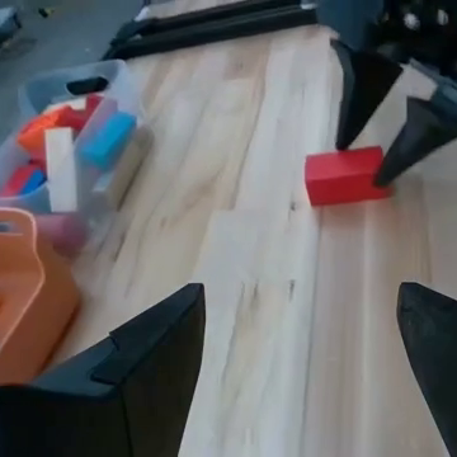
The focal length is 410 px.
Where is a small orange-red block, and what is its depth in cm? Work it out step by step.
Pixel: (339, 172)
Endpoints: (343, 151), (350, 202)
Size in pixels = sqrt((350 - 343)^2 + (202 - 151)^2) = 51 px
Real size: about 4.0 cm
Depth = focal length * real size / size in pixels = 410 * 4.0 / 51 = 32.2 cm
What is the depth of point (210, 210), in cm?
36.3
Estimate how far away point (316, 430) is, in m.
0.228
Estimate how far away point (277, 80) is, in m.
0.470
